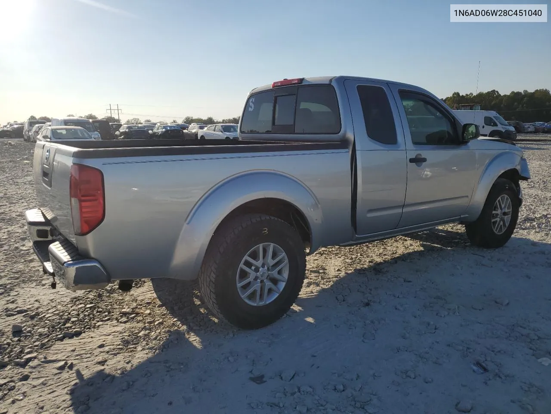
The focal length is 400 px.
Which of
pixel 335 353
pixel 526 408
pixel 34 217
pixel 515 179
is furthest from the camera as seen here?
pixel 515 179

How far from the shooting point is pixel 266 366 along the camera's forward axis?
2811mm

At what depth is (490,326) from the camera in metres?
3.31

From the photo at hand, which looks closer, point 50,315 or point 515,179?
point 50,315

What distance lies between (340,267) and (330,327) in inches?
58.4

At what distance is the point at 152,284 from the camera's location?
4246 mm

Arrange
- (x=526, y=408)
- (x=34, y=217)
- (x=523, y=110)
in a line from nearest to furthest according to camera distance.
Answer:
1. (x=526, y=408)
2. (x=34, y=217)
3. (x=523, y=110)

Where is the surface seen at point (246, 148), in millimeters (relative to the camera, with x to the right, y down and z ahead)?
(-227, -452, 3129)

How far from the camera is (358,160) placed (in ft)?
12.2

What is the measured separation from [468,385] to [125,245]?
2.43m

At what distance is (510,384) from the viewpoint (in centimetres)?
257

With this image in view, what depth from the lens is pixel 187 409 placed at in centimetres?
238

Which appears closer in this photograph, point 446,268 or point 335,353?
point 335,353

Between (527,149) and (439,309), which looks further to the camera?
(527,149)

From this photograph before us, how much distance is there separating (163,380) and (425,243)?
4153 mm

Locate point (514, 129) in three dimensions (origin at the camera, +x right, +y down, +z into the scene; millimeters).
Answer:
(14540, -4707, 24422)

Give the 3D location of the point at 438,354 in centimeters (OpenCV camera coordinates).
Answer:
(119, 107, 292)

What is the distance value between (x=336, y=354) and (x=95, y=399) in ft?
5.34

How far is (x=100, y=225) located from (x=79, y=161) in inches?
16.7

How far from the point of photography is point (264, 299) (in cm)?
329

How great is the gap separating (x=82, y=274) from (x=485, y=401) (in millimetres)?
2609

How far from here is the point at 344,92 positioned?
388 centimetres

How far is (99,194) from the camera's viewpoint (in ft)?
8.39
